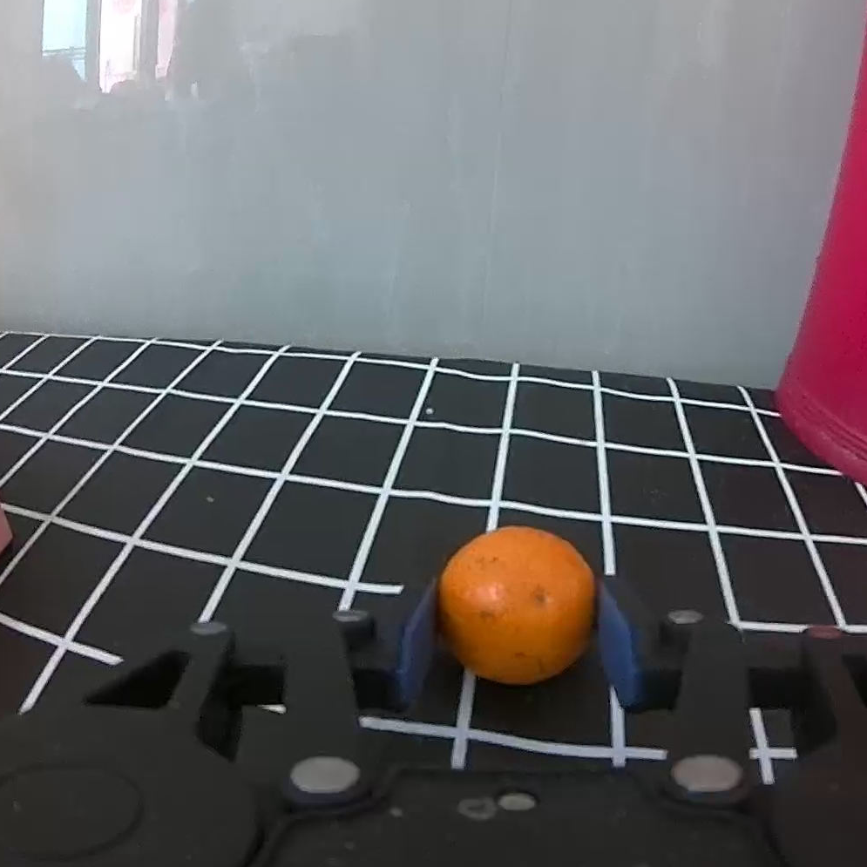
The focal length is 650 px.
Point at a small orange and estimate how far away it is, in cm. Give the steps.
Location: (517, 592)
Edges: (511, 684), (519, 527)
Apparent size = √((519 - 511)² + (684 - 527)²) = 157 px
Actual size ≈ 3.3 cm
Distance = focal length · actual size / apparent size = 650 · 3.3 / 157 = 13.7 cm
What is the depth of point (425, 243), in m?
0.315
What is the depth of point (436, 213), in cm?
30.7
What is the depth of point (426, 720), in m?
0.146
